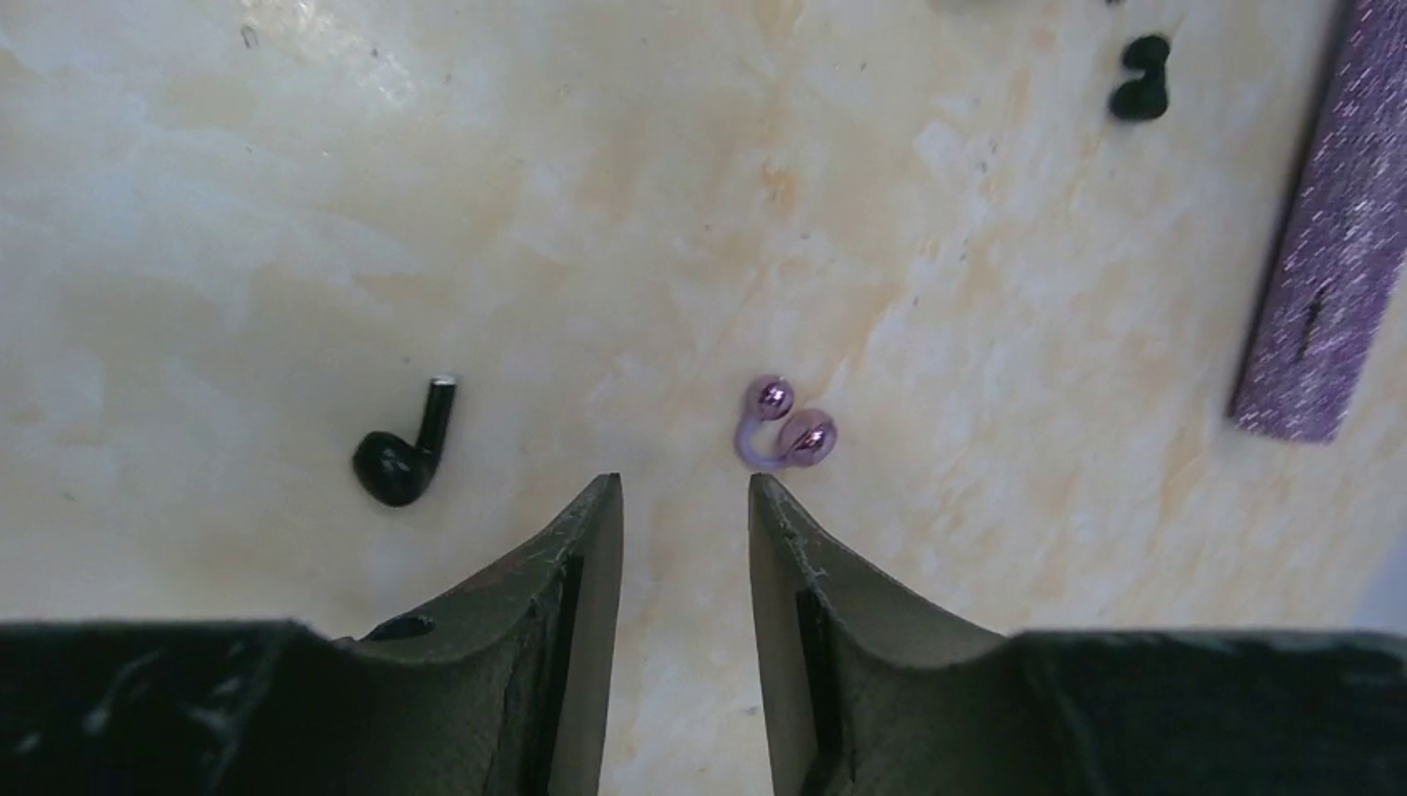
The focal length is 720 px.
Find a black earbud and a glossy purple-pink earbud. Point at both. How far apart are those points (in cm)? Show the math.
Black earbud: pixel (394, 465), depth ≈ 16.0 cm
Glossy purple-pink earbud: pixel (769, 398), depth ≈ 20.9 cm
Difference in the image plane ≈ 9.0 cm
Depth difference = 20.9 − 16.0 = 4.9 cm
Total distance = √(difference in the image plane² + depth difference²) = √(9.0² + 4.9²) = 10.2 cm
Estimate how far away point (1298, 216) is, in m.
0.286
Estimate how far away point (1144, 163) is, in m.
0.253
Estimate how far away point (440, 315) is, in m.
0.166
